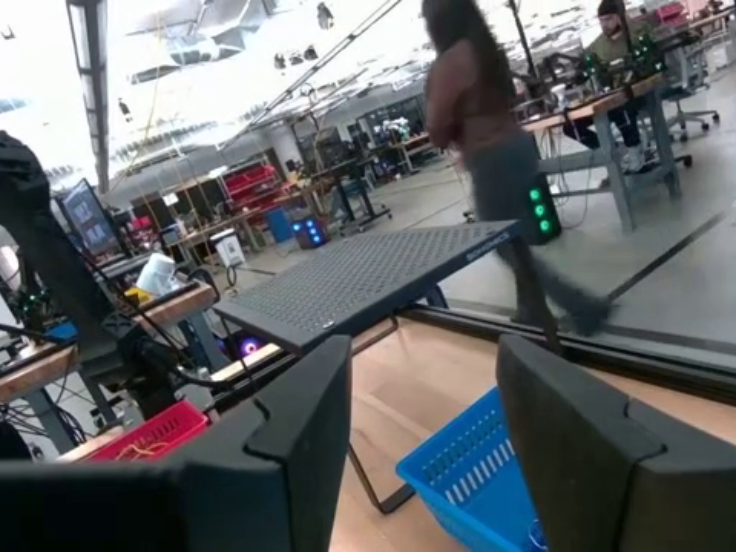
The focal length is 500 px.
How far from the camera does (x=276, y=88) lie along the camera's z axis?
445.0 cm

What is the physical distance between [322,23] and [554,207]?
2.612 meters

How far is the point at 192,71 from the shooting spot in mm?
4271

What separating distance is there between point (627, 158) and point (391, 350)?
3429 millimetres

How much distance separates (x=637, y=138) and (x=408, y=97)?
2.078 m

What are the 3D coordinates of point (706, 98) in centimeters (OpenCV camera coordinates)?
(323.2, -169.1, 460.1)

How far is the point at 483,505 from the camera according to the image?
353 mm

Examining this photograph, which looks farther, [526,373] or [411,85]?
[411,85]

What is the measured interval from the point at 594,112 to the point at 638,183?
0.811 metres

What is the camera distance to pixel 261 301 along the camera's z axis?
0.531 metres

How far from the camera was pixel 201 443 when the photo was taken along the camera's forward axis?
61 millimetres

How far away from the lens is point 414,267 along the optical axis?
1.386 ft

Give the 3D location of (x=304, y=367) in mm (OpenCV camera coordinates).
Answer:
(-11, 16, 87)

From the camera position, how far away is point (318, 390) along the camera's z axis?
0.255 ft

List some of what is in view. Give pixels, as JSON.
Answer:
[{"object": "blurred person", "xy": [502, 169]}]

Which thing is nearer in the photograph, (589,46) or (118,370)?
(118,370)

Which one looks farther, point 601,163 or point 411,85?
point 411,85

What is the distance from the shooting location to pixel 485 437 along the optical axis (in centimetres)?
36.8
